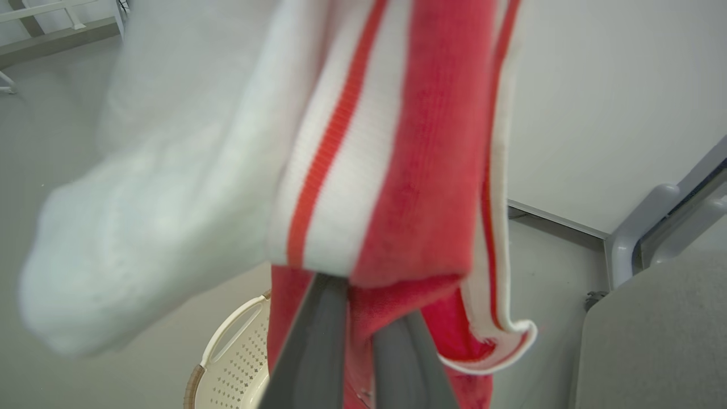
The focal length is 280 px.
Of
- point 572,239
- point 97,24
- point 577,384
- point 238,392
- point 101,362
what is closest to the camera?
point 577,384

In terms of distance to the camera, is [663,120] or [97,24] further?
[97,24]

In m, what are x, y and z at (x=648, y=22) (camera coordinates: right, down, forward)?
(0.422, -0.264, 0.374)

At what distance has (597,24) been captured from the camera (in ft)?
1.34

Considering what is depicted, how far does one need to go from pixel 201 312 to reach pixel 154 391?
14.6 centimetres

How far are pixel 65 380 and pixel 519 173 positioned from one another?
0.98 m

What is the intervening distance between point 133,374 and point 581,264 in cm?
96.0

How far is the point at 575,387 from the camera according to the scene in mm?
376

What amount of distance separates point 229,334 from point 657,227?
0.83m

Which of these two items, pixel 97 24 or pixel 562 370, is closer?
pixel 562 370

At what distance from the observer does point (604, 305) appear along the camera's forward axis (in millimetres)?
407

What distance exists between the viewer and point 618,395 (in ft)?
0.93

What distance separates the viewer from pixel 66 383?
0.45 m

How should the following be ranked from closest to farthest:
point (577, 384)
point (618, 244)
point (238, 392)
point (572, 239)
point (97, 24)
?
point (577, 384) → point (238, 392) → point (618, 244) → point (572, 239) → point (97, 24)

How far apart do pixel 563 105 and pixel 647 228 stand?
1.067ft

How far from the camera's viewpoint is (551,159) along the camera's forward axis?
0.57 m

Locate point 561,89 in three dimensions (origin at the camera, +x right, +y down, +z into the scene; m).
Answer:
(0.360, -0.203, 0.485)

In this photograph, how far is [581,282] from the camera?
1.987ft

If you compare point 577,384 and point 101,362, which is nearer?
point 577,384

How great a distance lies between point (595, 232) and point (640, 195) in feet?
0.42

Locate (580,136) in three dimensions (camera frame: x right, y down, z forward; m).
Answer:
(0.419, -0.125, 0.515)

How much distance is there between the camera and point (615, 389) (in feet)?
0.95

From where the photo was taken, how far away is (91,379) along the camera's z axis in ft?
1.52
